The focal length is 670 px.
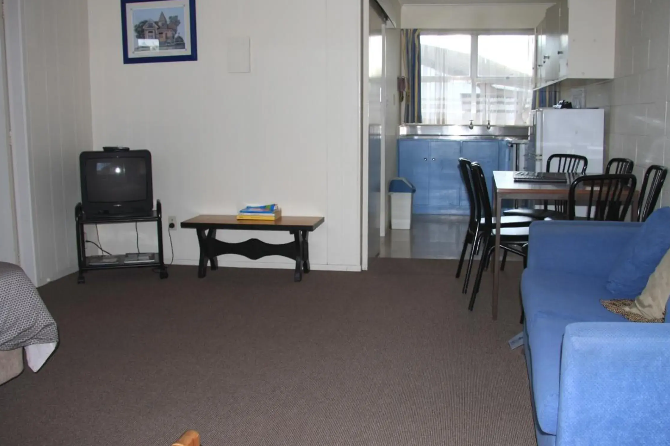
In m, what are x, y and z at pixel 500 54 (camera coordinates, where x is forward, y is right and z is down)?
(8.40, 2.07, -2.10)

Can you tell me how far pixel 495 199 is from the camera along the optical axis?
12.3 feet

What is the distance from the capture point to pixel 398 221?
7184 millimetres

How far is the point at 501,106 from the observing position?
8436 millimetres

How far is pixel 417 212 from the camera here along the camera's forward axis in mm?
8239

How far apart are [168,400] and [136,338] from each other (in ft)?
2.86

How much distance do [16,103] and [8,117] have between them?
0.36 ft

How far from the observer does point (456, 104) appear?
28.0ft

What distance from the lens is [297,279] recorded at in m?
4.79

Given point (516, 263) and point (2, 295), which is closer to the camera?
point (2, 295)

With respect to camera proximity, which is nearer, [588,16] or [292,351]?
[292,351]

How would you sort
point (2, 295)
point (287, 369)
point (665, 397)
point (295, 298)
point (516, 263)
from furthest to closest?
point (516, 263)
point (295, 298)
point (287, 369)
point (2, 295)
point (665, 397)

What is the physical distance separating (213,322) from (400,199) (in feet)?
12.1

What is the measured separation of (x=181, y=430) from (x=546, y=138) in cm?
384

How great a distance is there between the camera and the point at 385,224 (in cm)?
694

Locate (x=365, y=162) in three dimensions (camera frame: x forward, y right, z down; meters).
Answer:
(5.19, 0.24, -0.47)

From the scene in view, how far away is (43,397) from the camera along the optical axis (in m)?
2.80

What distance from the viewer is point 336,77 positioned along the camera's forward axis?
16.4 ft

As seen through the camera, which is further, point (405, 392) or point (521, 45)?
point (521, 45)

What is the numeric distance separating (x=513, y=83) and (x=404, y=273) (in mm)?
4353

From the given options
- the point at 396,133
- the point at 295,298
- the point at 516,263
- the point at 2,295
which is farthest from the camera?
the point at 396,133

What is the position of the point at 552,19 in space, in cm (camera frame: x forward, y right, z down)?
(605, 196, -183)

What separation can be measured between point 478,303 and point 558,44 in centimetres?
266
